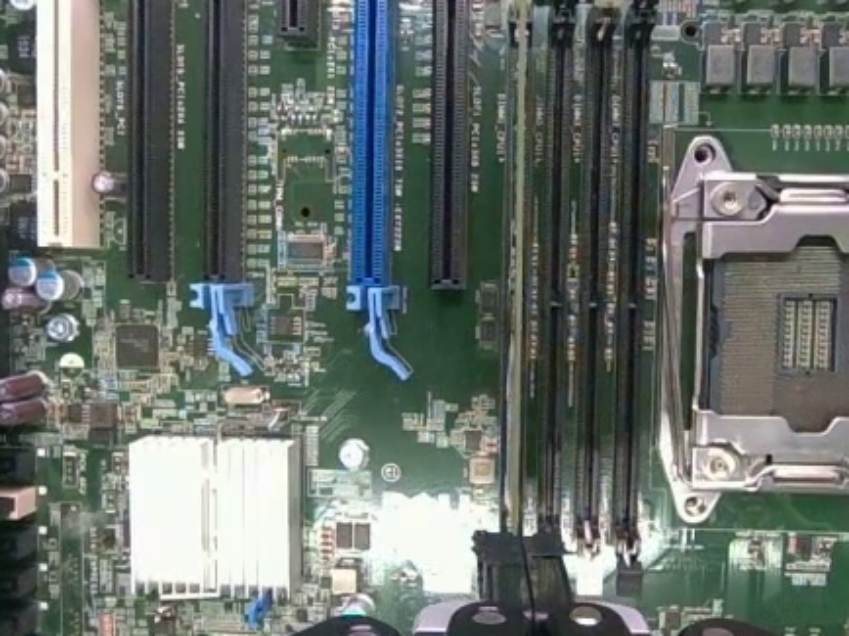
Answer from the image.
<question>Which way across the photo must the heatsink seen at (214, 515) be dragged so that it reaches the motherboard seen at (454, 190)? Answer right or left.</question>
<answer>Right.</answer>
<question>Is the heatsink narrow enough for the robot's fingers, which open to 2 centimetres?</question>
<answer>No.</answer>
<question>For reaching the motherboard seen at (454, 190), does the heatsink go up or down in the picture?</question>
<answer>Up.</answer>
